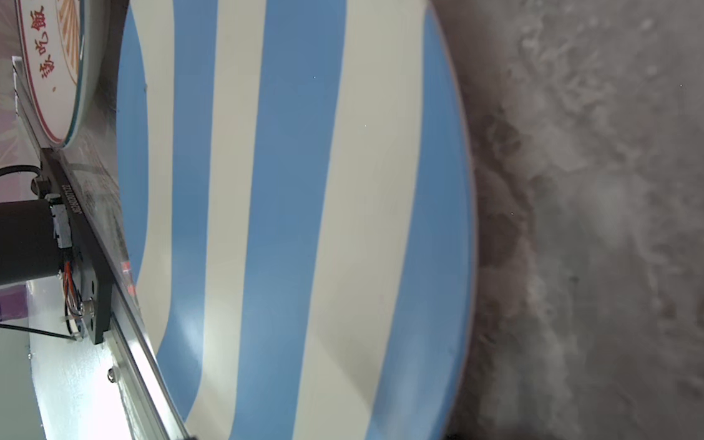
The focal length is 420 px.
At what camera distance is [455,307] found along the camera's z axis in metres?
0.08

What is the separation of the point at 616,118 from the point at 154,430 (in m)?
0.29

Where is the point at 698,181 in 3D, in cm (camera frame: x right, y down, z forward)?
(5.0, -0.5, 6.5)

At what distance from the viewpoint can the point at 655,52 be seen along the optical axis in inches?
2.61

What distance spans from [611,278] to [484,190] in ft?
0.09

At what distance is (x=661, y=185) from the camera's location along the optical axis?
0.222 feet

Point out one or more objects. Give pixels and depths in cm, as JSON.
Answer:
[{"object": "striped plate", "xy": [288, 244], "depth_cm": 12.0}]

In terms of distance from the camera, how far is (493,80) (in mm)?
83

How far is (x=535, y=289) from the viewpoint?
83 millimetres

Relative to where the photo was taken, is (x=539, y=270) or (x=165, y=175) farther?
(x=165, y=175)

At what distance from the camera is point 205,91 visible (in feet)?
0.47

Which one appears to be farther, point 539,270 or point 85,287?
point 85,287

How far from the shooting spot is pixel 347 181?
101 millimetres

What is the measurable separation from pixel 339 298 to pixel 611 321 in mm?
57

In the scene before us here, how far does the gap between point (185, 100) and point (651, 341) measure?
0.490 ft

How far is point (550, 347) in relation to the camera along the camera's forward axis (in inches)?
3.23

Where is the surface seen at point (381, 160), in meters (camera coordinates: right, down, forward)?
(0.006, -0.012, 0.093)

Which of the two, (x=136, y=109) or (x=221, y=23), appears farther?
(x=136, y=109)
